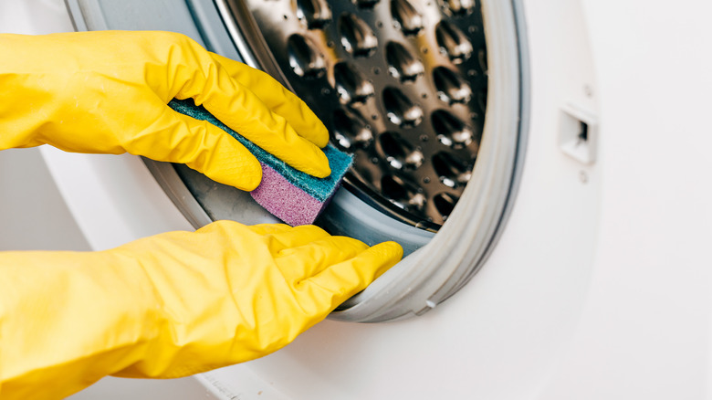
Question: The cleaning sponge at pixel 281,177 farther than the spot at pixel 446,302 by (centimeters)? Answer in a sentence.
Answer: It's 7.5 cm deeper.

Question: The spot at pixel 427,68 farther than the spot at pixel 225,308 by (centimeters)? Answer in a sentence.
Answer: It's 7.7 cm deeper.

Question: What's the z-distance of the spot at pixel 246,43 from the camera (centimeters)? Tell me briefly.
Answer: Close to 46.0 cm.

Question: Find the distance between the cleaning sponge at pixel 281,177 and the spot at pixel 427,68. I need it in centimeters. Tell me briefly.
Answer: 8.7 cm or so.

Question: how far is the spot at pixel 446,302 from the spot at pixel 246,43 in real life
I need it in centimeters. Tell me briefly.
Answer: Around 20.0 cm.

